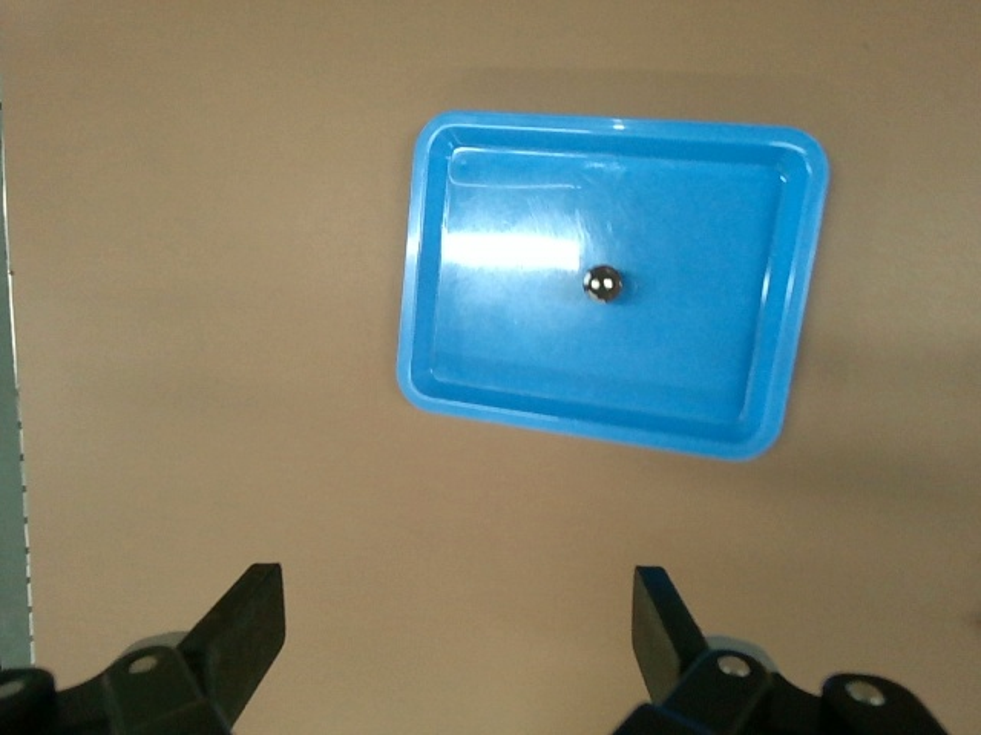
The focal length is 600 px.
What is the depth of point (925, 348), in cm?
47.6
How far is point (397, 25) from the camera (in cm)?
53.2
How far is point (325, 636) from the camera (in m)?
0.642
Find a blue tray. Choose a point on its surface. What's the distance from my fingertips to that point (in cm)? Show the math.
Where the fingertips would meet: at (458, 598), depth ≈ 16.4 cm
Blue tray: at (460, 383), depth ≈ 56.6 cm
Ahead = object depth − fingertip depth = 56.6 − 16.4 = 40.2 cm
Right of the fingertips ≈ -2.3 cm
Down from the fingertips ≈ -5.3 cm
Total distance = √(ahead² + right² + down²) = √(40.2² + (-2.3)² + (-5.3)²) = 40.6 cm
